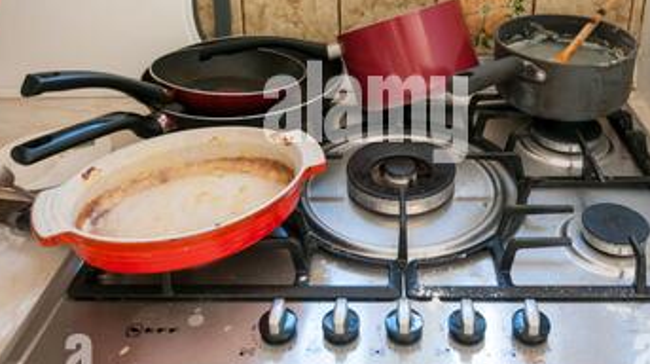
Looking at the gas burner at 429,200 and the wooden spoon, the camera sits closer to the gas burner.
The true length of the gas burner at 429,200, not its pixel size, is 227 mm.
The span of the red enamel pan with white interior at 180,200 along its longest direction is 296 mm.
